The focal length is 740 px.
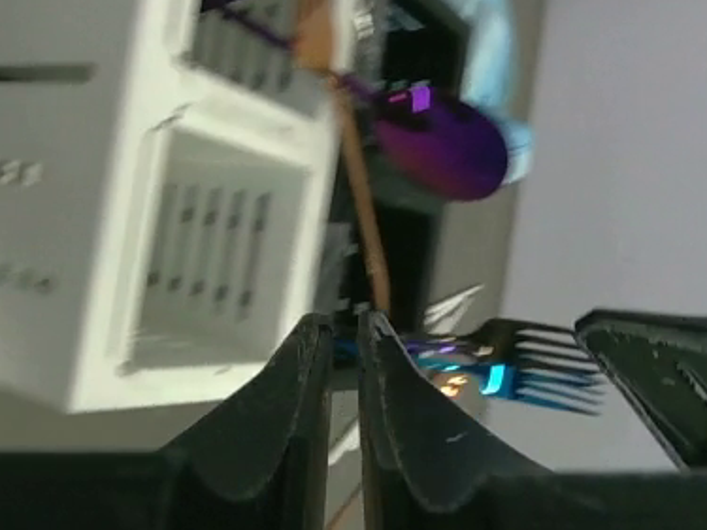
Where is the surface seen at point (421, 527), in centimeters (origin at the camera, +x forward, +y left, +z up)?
(4.5, -0.4, -1.6)

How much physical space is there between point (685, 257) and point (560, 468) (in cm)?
27.3

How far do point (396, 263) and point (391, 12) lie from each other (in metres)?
0.123

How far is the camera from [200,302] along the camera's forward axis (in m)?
0.299

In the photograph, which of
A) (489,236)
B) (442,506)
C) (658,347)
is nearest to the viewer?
(442,506)

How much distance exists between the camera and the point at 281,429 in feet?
0.288

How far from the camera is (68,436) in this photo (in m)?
0.359

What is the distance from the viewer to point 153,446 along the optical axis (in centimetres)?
40.9

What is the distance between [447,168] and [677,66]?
66.3 centimetres

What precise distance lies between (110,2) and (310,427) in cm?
16.3

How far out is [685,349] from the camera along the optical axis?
0.884 feet

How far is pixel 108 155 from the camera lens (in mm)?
201

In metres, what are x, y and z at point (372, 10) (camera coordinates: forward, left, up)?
(0.295, -0.008, 0.103)

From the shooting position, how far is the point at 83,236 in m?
0.203

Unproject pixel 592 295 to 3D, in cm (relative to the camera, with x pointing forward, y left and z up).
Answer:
(84.6, -27.2, -3.4)

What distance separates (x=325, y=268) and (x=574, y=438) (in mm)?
641

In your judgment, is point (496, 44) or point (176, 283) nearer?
point (176, 283)

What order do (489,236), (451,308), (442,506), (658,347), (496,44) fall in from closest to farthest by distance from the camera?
1. (442,506)
2. (658,347)
3. (496,44)
4. (451,308)
5. (489,236)

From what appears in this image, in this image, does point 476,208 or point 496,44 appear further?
point 476,208

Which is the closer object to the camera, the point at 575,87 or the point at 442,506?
the point at 442,506

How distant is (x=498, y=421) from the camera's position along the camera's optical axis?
0.890 m

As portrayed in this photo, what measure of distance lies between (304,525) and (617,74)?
0.861 m

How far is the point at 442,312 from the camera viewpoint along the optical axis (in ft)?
2.322
